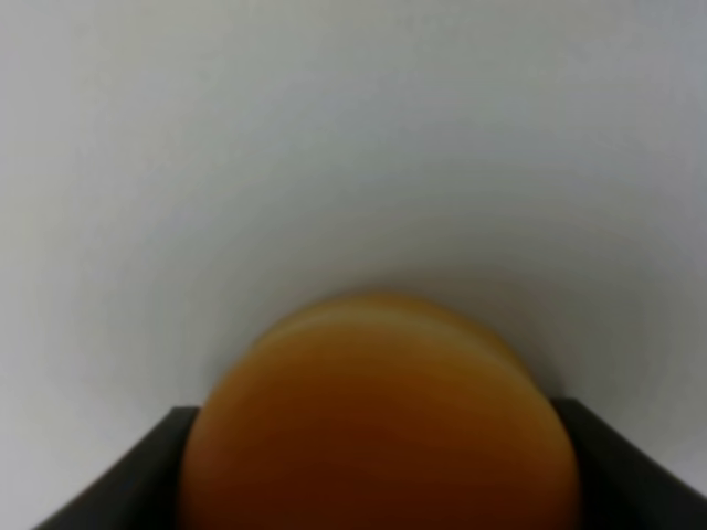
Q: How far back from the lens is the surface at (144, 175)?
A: 0.12 metres.
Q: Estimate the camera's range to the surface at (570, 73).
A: 0.11 metres.
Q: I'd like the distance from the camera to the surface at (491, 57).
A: 0.11 metres.
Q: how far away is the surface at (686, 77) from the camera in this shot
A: 0.11 metres.
